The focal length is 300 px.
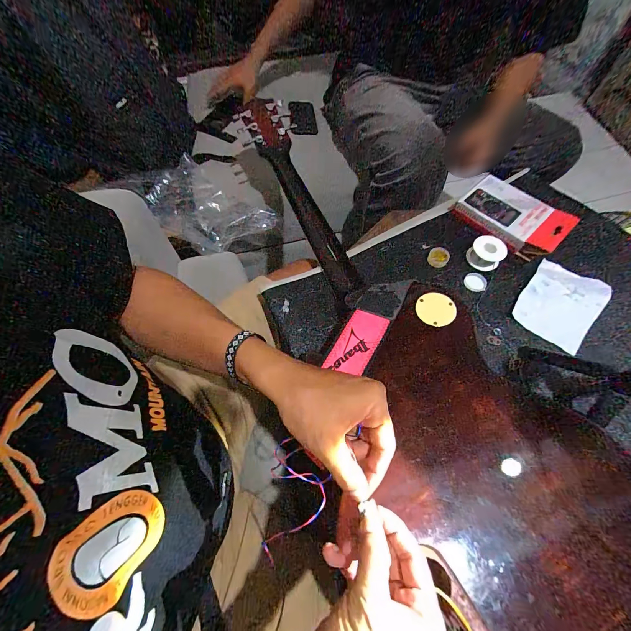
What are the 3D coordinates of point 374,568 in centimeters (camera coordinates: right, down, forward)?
(4.3, 18.6, 21.7)

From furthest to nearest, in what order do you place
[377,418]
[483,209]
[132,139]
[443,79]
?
[132,139] → [483,209] → [443,79] → [377,418]

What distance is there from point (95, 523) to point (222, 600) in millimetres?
292

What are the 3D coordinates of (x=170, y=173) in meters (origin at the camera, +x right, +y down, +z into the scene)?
(-0.348, -0.339, 0.707)

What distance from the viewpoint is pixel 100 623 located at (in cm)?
17.6

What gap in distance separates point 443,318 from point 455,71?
0.361 meters

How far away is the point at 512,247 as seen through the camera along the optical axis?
0.504 meters

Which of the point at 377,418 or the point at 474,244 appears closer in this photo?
the point at 377,418

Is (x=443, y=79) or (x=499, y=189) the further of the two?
(x=499, y=189)

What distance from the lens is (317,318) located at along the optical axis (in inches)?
17.94

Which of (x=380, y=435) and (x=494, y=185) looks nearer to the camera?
(x=380, y=435)

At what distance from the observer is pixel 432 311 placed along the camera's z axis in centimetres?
39.7

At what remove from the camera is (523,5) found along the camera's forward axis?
1.201ft

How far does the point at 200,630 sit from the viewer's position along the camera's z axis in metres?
0.342

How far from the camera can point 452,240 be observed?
0.527 m

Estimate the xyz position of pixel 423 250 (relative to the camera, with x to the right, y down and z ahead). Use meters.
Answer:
(0.193, -0.115, 0.525)

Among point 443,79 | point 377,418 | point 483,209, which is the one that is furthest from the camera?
point 483,209

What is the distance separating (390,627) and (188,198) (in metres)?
0.819

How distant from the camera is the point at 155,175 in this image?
0.703 m

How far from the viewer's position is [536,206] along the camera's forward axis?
0.520 metres

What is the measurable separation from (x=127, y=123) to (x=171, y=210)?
184 mm

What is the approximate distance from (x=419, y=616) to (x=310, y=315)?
0.338 metres

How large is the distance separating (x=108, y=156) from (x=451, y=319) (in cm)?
79.2
